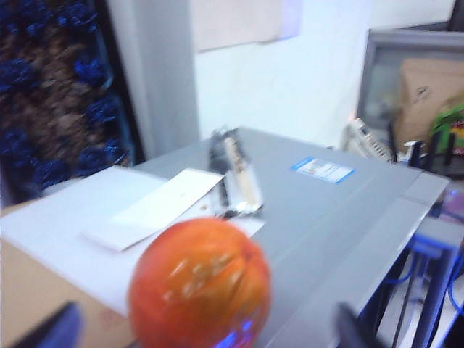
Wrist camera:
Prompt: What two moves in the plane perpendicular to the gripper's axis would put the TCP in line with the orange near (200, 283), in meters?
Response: left 0.008 meters, then down 0.033 meters

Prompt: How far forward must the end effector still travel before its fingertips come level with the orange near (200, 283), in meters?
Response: 0.039 meters

